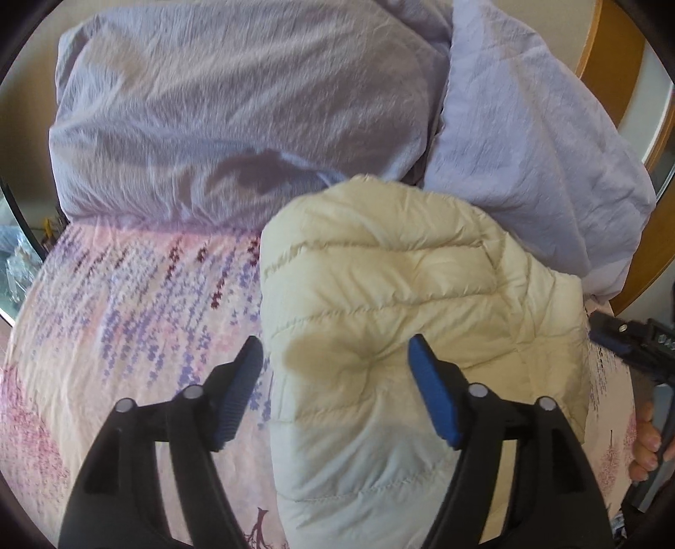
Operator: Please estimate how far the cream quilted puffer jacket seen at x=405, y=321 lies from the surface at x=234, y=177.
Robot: 0.218 meters
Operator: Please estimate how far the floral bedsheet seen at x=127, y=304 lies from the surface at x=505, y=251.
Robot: 0.373 meters
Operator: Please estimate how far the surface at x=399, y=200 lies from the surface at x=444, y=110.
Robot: 0.143 meters
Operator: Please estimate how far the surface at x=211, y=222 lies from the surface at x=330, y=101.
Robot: 0.184 meters
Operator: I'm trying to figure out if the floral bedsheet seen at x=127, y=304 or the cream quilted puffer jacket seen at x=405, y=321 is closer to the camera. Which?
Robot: the cream quilted puffer jacket
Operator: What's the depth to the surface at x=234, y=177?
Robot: 0.243 meters
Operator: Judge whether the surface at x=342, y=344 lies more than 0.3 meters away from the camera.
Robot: no
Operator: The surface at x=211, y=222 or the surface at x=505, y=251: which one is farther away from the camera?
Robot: the surface at x=211, y=222
